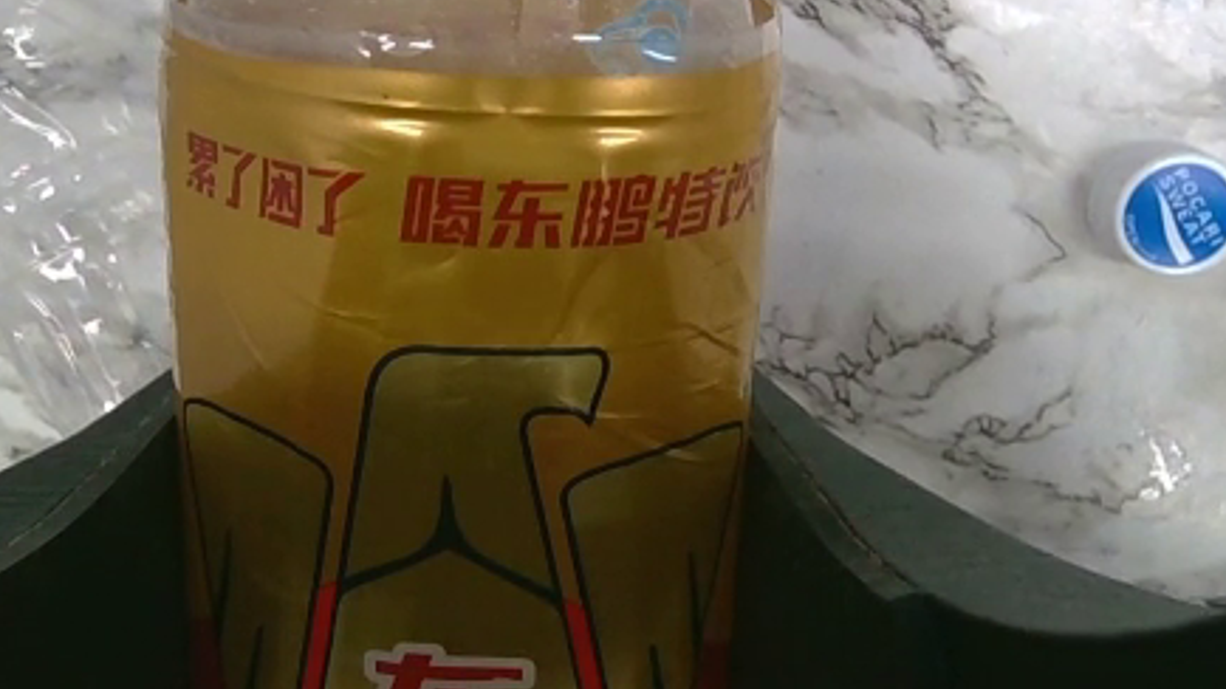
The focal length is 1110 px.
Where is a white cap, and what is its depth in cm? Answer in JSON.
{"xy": [1168, 207], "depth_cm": 25.2}
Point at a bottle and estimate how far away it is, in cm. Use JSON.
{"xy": [470, 57], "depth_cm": 9.4}
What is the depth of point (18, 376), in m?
0.316
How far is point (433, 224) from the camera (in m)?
0.096
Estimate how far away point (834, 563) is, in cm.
8.6
